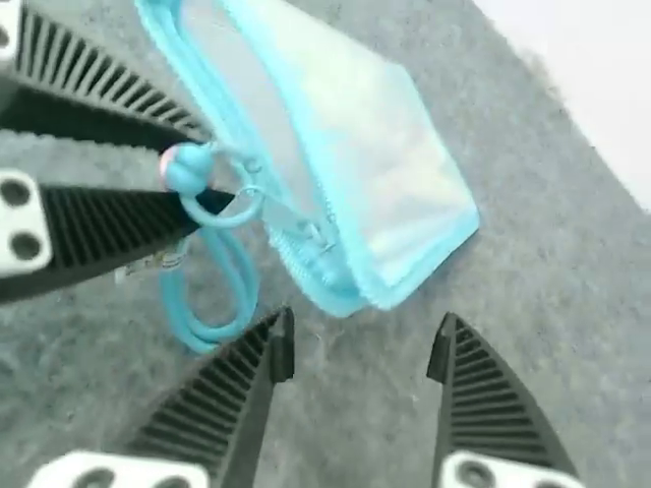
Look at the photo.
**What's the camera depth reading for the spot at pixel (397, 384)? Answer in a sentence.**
Measured from the camera, the spot at pixel (397, 384) is 0.245 meters away.

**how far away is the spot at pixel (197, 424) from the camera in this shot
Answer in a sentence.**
As far as I can tell, the spot at pixel (197, 424) is 0.082 meters from the camera.

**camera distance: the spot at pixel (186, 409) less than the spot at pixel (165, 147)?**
Yes.

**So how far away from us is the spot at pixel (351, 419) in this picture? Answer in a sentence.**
Measured from the camera, the spot at pixel (351, 419) is 0.228 meters away.

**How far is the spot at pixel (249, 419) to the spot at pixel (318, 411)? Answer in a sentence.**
distance from the spot at pixel (249, 419) to the spot at pixel (318, 411) is roughly 0.143 meters

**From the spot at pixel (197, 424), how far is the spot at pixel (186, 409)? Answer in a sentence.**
The distance of the spot at pixel (197, 424) from the spot at pixel (186, 409) is about 0.004 meters.

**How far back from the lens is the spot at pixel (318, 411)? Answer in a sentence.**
The range from the camera to the spot at pixel (318, 411) is 0.224 meters.

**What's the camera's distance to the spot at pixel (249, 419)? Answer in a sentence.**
The spot at pixel (249, 419) is at a depth of 0.089 meters.

